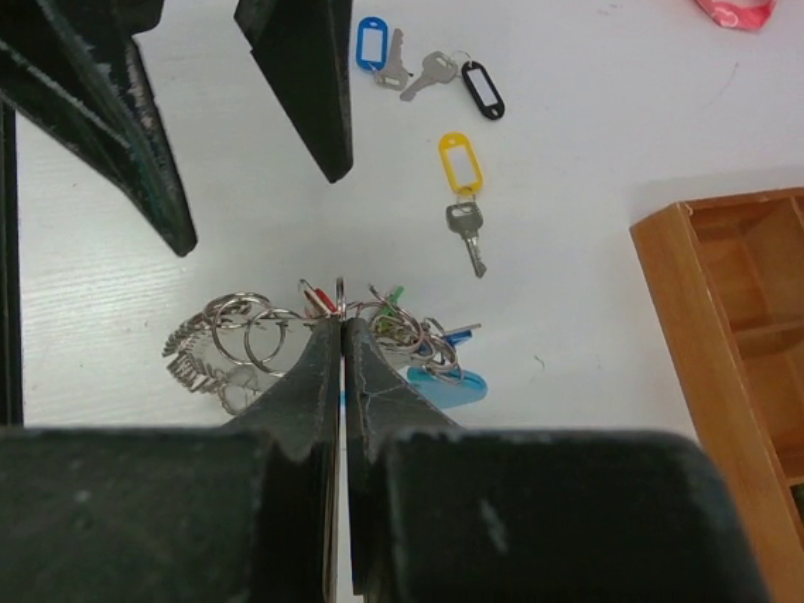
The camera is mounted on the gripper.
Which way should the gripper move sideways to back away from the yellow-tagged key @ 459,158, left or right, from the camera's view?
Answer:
left
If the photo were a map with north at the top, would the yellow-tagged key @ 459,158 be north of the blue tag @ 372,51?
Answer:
no
